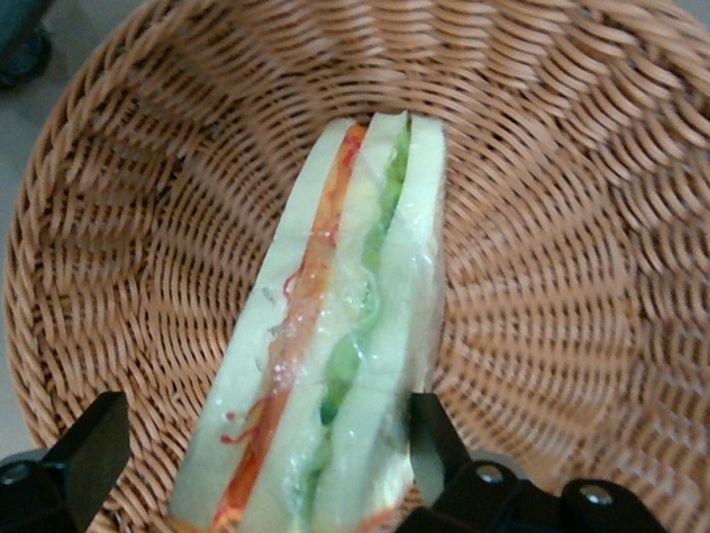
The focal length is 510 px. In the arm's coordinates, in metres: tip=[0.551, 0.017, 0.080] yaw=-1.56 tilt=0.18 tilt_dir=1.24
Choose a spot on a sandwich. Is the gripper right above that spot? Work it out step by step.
Sandwich: pixel (340, 352)
Where the gripper would land: (273, 402)
Error right in the image ≈ 0.024 m
Error up in the image ≈ 0.023 m
Image right, in the arm's axes = (cos(yaw), sin(yaw)) = (cos(-1.56), sin(-1.56)) = (0.011, -1.000)
Image up, in the arm's axes = (-sin(yaw), cos(yaw)) = (1.000, 0.011)
Move = error right * image right + error up * image up = 0.024 * (0.011, -1.000) + 0.023 * (1.000, 0.011) = (0.023, -0.024) m
Target = tip + move = (0.551, 0.017) + (0.023, -0.024) = (0.574, -0.007) m
Length of the move = sqrt(0.023^2 + (-0.024)^2) = 0.033 m
Lined up (within 0.02 m)? 0.033 >= 0.02, so no
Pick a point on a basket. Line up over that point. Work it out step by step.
Basket: pixel (568, 156)
Where the gripper would land: (273, 402)
Error right in the image ≈ 0.107 m
Error up in the image ≈ 0.080 m
Image right, in the arm's axes = (cos(yaw), sin(yaw)) = (cos(-1.56), sin(-1.56)) = (0.011, -1.000)
Image up, in the arm's axes = (-sin(yaw), cos(yaw)) = (1.000, 0.011)
Move = error right * image right + error up * image up = 0.107 * (0.011, -1.000) + 0.080 * (1.000, 0.011) = (0.081, -0.106) m
Target = tip + move = (0.551, 0.017) + (0.081, -0.106) = (0.632, -0.089) m
Length of the move = sqrt(0.081^2 + (-0.106)^2) = 0.133 m
Lined up before the move (within 0.02 m)? 0.133 >= 0.02, so no
